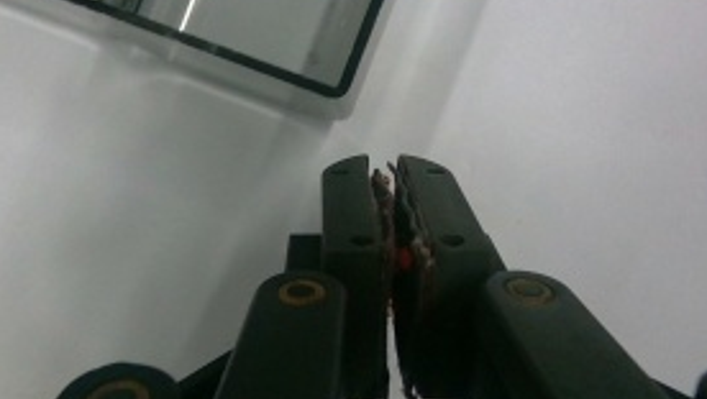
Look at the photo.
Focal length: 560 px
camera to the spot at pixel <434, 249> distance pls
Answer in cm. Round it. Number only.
8
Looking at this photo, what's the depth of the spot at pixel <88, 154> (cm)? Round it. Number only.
15
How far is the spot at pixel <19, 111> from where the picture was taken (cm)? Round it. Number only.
15
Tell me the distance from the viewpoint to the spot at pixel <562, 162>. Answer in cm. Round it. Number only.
14
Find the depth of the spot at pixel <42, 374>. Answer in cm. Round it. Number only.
15
